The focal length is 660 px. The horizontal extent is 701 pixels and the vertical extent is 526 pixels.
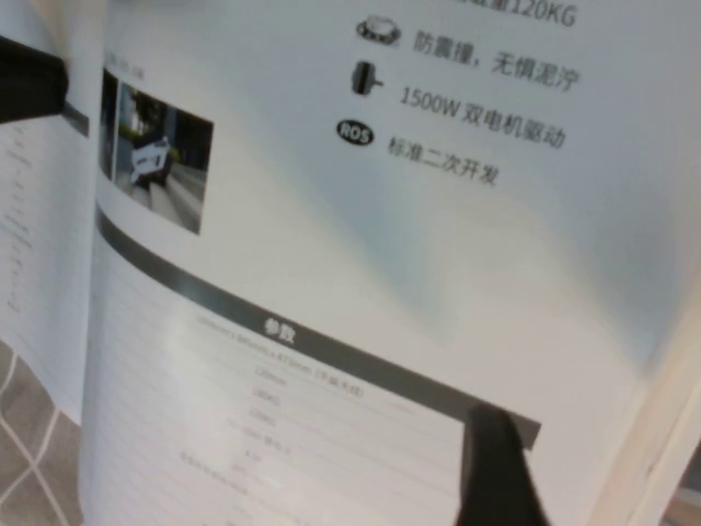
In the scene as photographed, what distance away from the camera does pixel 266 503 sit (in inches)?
8.36

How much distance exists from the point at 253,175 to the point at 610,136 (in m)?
0.093

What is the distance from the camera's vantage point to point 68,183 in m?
0.248

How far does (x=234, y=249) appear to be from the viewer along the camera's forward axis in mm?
195

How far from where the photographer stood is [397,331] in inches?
6.83

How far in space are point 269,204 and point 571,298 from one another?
0.084 meters

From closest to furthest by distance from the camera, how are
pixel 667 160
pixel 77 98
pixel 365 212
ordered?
pixel 667 160 → pixel 365 212 → pixel 77 98

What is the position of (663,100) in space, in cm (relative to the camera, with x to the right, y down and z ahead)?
(6.2, -3.5, 13.3)

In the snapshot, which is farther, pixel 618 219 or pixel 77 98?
pixel 77 98

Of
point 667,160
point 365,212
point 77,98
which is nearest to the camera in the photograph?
point 667,160

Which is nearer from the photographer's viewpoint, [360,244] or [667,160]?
[667,160]

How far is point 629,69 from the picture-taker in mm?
134

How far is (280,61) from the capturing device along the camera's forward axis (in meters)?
0.172

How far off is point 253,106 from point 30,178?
126mm

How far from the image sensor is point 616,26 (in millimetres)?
133

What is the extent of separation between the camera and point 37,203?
0.261 m

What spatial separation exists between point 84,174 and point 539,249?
0.549ft

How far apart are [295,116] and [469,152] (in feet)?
0.159

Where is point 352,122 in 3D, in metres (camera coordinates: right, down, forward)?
(0.001, -0.039, 0.166)

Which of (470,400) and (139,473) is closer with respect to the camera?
(470,400)

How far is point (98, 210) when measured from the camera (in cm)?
23.3

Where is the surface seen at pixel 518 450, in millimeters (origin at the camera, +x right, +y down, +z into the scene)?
(25, 26, 99)

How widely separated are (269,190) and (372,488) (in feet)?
0.293
